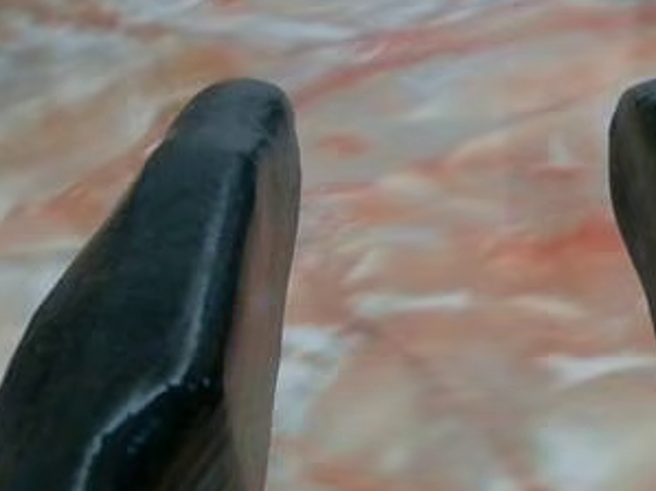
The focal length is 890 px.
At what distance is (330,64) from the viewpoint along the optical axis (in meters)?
0.490

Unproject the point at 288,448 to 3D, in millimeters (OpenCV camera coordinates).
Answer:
(-11, 54, 244)

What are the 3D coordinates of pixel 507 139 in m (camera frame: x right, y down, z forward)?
(0.078, -0.047, 0.385)

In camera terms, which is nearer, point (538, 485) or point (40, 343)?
point (40, 343)

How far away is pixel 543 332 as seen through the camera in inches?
10.71

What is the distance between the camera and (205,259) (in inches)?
2.49

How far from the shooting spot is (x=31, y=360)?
62 millimetres

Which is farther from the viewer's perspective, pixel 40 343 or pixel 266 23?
pixel 266 23

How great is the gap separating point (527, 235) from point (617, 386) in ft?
0.271

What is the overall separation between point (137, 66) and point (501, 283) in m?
0.311

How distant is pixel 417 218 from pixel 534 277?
5.8cm

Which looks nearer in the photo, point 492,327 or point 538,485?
point 538,485

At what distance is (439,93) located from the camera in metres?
0.436

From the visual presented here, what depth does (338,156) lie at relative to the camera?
0.390 metres

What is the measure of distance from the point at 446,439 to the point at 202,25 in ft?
1.350

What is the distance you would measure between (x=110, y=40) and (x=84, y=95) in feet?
0.302

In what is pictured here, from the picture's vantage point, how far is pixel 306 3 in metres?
0.592

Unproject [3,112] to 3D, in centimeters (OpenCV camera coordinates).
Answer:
(-18.1, -7.4, 48.7)

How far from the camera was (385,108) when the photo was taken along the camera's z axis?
428 mm

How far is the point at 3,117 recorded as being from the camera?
0.480 meters

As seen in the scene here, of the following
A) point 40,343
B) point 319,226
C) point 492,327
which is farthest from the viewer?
point 319,226

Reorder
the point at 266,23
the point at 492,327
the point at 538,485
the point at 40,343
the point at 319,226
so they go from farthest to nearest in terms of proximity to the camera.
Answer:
the point at 266,23, the point at 319,226, the point at 492,327, the point at 538,485, the point at 40,343

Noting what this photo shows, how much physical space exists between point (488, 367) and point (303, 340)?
0.058 meters
